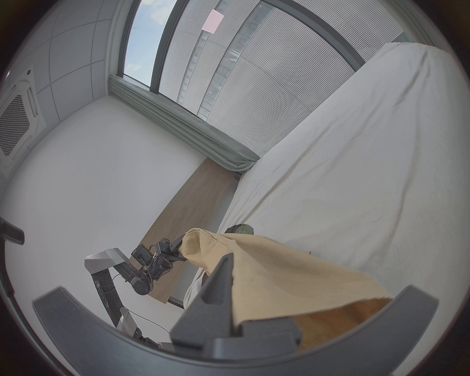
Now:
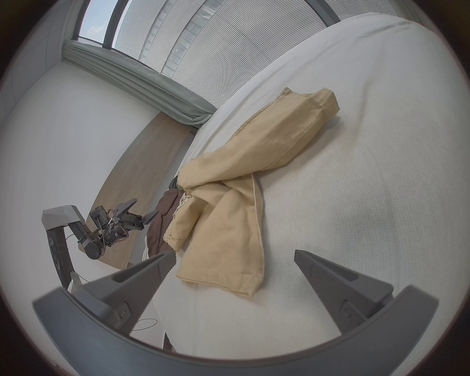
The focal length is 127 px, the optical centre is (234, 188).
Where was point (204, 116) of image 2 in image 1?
[248, 163]
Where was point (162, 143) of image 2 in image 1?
[210, 188]
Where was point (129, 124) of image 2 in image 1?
[179, 168]
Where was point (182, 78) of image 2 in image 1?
[226, 128]
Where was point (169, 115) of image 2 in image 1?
[215, 161]
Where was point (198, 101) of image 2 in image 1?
[242, 150]
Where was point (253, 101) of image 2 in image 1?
[307, 170]
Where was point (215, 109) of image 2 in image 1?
[258, 157]
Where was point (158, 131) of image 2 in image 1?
[206, 176]
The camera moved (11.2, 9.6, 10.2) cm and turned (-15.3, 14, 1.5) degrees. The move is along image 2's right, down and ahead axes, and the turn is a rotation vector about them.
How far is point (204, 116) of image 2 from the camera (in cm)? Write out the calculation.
Same point in image 1: (248, 163)
Lens distortion: too large to triangulate
Depth ≈ 115.1 cm
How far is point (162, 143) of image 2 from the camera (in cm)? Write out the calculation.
Same point in image 1: (210, 188)
Lens distortion: too large to triangulate
Depth ≈ 103.3 cm
